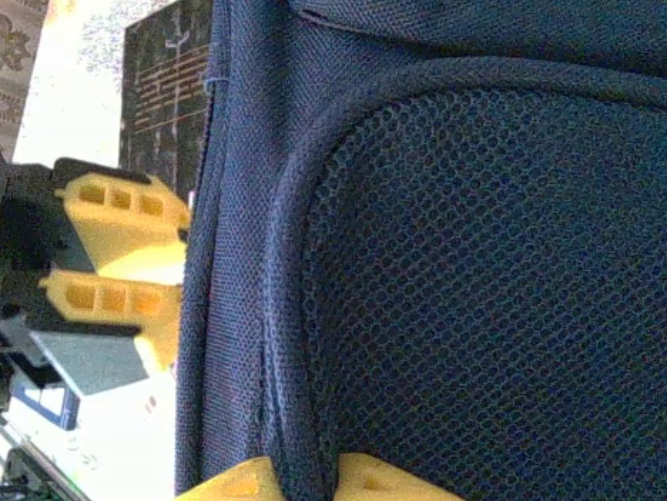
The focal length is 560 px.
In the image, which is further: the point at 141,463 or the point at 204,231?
the point at 141,463

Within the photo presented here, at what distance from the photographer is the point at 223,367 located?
0.102 m

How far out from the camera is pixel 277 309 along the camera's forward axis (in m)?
0.079

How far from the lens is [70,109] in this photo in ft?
1.890

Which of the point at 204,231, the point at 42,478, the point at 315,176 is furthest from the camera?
the point at 42,478

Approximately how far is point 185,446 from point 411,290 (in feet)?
0.172

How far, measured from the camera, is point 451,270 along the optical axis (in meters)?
0.097

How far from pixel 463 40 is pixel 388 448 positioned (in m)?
0.077

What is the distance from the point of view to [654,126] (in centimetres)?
10.9

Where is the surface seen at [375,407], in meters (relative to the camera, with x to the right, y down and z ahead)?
(0.007, 0.026, 0.091)

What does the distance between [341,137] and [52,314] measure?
0.461 ft

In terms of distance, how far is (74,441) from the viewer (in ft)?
1.658

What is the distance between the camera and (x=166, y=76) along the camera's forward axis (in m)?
0.463

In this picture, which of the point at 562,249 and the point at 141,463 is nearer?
the point at 562,249

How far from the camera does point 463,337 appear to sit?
9.7 cm

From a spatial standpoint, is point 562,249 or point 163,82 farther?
point 163,82

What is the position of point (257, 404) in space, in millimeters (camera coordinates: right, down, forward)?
(-13, 26, 93)

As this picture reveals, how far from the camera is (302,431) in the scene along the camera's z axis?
7.5 cm

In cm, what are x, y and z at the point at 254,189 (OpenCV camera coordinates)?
(-1.5, -1.2, 10.5)

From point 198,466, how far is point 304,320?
45mm

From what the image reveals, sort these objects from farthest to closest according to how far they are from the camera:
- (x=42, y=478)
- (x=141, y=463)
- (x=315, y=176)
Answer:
(x=42, y=478)
(x=141, y=463)
(x=315, y=176)

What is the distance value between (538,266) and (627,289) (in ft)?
0.062
